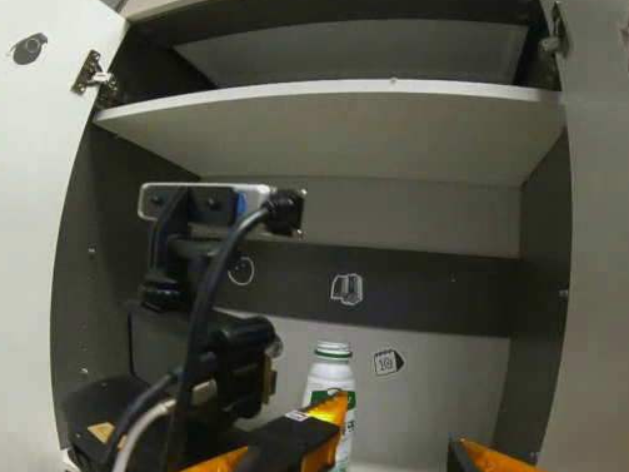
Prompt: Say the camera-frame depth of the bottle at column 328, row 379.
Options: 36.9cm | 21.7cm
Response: 36.9cm

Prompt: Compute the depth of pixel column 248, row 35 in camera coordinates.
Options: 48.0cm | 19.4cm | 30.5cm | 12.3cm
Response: 48.0cm

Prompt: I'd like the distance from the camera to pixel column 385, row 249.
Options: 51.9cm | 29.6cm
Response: 51.9cm

